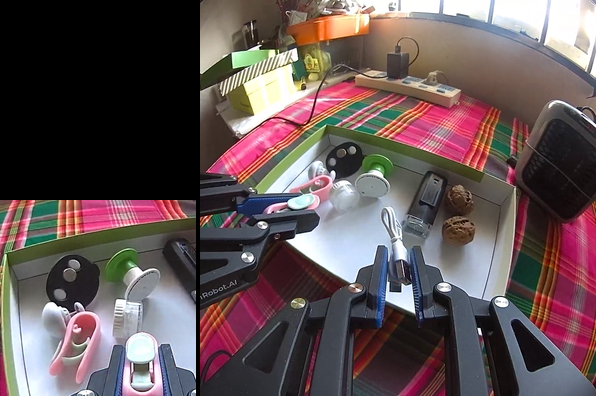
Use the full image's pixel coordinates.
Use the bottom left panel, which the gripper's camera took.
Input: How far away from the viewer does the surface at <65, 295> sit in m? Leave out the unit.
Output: 0.171
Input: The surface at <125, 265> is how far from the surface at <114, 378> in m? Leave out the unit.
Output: 0.103
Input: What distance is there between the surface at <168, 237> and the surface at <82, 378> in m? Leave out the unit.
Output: 0.150
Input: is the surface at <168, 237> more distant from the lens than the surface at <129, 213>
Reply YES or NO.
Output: NO
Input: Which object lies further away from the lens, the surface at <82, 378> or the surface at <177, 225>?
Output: surface at <177, 225>
